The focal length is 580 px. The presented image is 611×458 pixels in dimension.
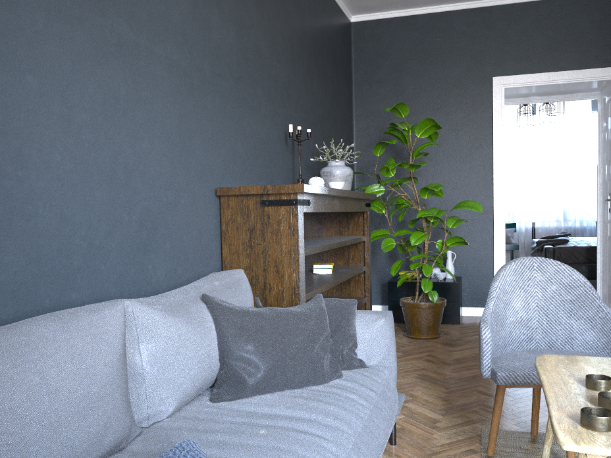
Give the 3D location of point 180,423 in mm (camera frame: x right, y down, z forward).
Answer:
(-370, 574, 1712)

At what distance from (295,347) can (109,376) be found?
2.38ft

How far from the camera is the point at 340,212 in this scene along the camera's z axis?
4.60m

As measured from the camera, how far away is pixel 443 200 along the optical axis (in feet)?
18.8

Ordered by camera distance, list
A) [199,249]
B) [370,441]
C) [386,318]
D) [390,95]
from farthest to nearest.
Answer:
[390,95] → [199,249] → [386,318] → [370,441]

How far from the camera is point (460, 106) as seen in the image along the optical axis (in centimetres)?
565

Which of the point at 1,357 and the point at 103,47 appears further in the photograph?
the point at 103,47

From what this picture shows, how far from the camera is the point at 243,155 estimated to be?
3.25 metres

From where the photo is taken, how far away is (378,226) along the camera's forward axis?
233 inches

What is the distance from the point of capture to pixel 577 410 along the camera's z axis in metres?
1.37

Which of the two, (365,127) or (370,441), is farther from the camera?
(365,127)

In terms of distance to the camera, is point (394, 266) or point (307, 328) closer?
point (307, 328)

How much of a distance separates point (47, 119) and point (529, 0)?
4943mm

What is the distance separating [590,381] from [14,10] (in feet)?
6.21

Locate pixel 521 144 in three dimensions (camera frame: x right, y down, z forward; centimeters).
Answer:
(363, -142, 978)

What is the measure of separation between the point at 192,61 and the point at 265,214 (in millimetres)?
779

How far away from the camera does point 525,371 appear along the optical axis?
7.30 ft

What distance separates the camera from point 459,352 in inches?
165

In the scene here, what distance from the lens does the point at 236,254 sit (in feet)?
9.52

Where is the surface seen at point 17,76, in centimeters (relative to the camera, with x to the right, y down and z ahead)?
(-82, -44, 170)

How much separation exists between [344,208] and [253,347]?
1895 millimetres

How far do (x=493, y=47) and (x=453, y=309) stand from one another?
98.5 inches

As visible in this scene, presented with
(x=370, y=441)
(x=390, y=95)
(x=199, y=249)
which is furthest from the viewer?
(x=390, y=95)
